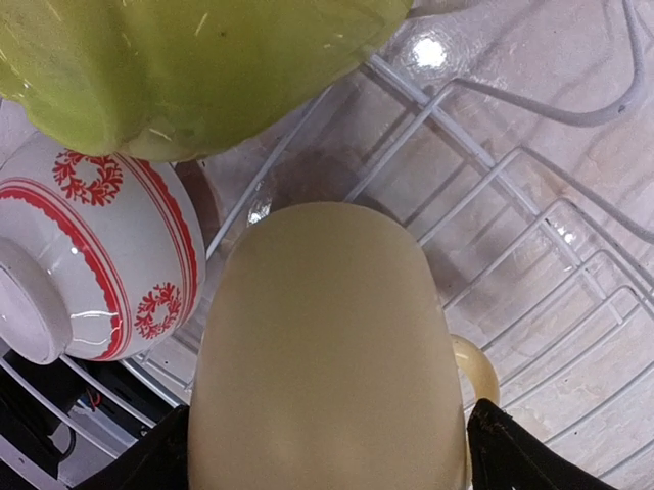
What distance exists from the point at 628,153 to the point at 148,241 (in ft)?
0.662

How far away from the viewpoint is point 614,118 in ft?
0.383

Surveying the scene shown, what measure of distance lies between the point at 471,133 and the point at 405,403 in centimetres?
10.7

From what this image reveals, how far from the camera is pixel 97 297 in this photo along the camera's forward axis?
3.95 inches

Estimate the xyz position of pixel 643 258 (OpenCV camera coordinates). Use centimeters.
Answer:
(16.8, 0.7, 14.2)

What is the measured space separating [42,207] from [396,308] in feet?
0.365

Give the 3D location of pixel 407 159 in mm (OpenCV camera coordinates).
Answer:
(32, -34, 140)

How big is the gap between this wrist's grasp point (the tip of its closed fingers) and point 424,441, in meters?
0.034

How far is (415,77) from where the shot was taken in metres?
0.125

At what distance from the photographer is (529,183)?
5.37 inches

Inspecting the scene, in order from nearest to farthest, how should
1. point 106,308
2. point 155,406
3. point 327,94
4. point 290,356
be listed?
point 290,356, point 106,308, point 327,94, point 155,406

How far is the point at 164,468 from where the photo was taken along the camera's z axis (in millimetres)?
71

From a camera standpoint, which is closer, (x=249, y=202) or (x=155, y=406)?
(x=249, y=202)

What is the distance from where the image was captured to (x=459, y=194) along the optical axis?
0.469 feet

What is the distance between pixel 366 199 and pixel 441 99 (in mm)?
52

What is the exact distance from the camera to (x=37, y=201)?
3.48 inches

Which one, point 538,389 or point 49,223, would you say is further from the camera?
point 538,389

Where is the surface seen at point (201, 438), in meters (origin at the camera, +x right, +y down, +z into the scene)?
(-0.028, 0.043, 0.070)

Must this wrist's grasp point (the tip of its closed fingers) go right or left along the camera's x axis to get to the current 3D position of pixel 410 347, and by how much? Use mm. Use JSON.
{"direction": "right", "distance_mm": 18}

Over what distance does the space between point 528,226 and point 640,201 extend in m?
0.066

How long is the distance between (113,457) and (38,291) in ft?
1.029

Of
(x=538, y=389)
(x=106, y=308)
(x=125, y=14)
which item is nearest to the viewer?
(x=125, y=14)

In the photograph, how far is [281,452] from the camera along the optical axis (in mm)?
61

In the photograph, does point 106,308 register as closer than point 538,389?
Yes

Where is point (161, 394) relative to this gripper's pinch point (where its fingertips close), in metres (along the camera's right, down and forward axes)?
(-0.125, 0.060, 0.140)

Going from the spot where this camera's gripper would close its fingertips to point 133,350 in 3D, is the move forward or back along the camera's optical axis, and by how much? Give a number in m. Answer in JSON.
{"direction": "forward", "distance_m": 0.032}

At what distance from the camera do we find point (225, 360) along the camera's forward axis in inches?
3.12
